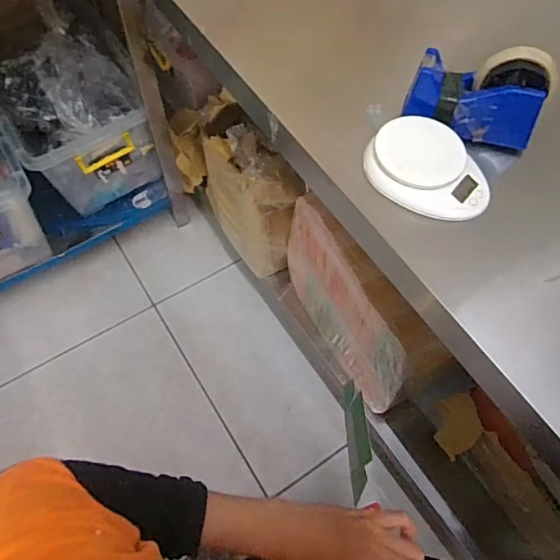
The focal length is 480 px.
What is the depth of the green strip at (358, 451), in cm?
55.7
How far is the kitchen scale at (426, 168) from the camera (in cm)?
57.5
